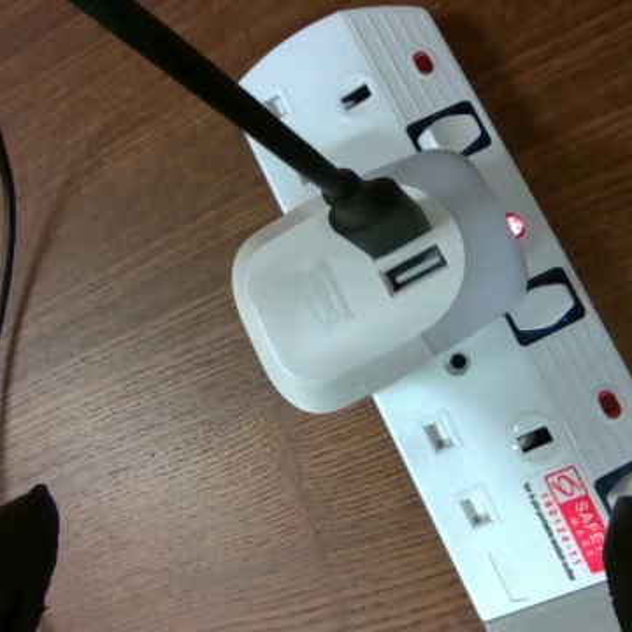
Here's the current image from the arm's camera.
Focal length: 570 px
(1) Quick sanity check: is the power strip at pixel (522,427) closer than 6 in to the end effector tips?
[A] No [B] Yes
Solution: [B]
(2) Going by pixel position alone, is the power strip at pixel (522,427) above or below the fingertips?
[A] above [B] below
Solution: [A]
